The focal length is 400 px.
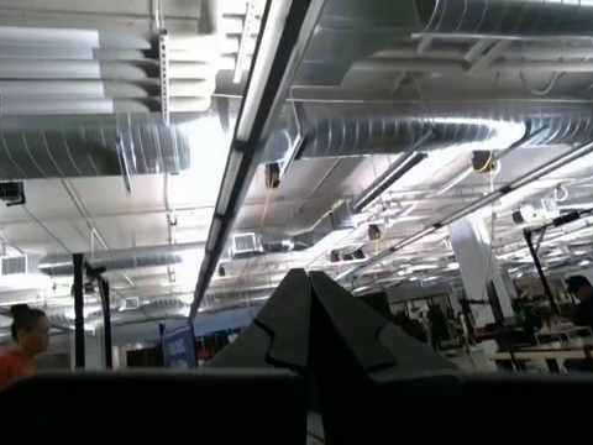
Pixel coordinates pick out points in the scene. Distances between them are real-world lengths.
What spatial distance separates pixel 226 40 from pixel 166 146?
81.5 centimetres

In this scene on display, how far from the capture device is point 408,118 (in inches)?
119.97

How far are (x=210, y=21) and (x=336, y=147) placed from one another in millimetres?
1442

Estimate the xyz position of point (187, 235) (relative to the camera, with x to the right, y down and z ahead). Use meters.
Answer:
(-1.320, 0.155, 4.735)

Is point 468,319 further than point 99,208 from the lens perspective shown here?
Yes

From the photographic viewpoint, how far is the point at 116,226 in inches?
166.30

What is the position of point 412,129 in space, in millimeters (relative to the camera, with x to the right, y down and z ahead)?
(877, -714, 3111)

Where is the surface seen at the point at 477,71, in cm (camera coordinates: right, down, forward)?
(136.7, -114.9, 310.2)

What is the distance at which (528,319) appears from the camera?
12.698ft

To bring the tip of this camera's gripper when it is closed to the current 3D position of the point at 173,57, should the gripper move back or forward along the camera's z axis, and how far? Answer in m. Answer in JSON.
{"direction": "forward", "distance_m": 1.891}

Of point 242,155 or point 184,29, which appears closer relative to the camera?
point 184,29

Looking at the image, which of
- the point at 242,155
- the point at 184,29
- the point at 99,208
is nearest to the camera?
the point at 184,29

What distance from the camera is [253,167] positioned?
2383mm

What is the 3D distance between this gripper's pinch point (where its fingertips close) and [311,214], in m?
4.931

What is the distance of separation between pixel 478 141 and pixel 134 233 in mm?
3622

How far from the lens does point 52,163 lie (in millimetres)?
2484

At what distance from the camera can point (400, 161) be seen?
12.910 ft

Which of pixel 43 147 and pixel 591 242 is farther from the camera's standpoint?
pixel 591 242

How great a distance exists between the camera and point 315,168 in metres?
3.994

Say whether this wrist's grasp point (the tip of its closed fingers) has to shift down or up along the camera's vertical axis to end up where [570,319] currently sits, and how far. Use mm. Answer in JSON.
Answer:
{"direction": "down", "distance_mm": 826}

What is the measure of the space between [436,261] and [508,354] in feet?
6.168

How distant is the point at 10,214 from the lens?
362.9cm

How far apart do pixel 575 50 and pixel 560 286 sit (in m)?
2.542

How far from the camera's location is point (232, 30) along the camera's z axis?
2.033m

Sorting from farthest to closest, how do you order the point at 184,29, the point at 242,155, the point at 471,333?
the point at 471,333
the point at 242,155
the point at 184,29

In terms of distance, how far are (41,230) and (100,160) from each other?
207.6cm

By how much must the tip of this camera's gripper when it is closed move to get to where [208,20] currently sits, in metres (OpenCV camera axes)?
(-0.427, -0.981, 1.763)
